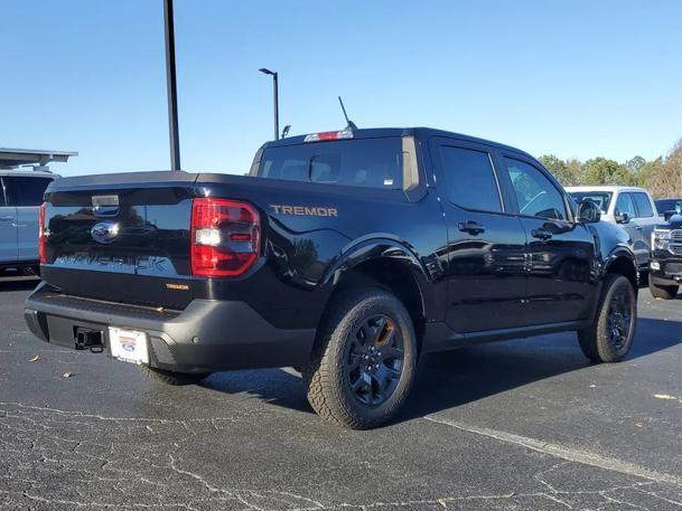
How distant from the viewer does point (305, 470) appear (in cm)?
365

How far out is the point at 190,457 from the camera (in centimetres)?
379

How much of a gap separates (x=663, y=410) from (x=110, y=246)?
3.81m

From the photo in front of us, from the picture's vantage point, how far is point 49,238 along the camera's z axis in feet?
15.2

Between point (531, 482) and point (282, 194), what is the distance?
197 cm

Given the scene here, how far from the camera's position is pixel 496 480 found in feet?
11.7

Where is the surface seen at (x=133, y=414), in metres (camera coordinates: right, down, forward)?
(-1.33, 1.02, 4.60)

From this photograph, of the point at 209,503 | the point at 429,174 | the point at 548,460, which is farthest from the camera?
the point at 429,174

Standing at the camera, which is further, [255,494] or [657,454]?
[657,454]

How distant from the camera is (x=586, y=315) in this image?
20.8 feet

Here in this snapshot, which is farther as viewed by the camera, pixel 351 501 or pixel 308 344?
pixel 308 344

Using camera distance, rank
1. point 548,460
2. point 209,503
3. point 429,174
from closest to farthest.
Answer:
point 209,503 → point 548,460 → point 429,174

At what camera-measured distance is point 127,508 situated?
3.13 meters

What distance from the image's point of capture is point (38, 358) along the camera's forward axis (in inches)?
250

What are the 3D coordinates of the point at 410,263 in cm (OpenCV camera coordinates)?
(44, 5, 454)

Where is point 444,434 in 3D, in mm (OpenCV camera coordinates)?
(621, 1079, 4299)

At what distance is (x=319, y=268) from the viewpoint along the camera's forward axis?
13.2 ft

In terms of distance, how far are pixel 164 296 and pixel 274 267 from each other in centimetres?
64

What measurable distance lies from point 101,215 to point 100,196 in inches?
4.4

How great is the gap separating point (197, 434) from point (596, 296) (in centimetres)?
388

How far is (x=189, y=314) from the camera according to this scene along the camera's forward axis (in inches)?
146

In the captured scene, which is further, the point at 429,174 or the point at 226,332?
the point at 429,174

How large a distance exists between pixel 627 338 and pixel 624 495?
364 centimetres
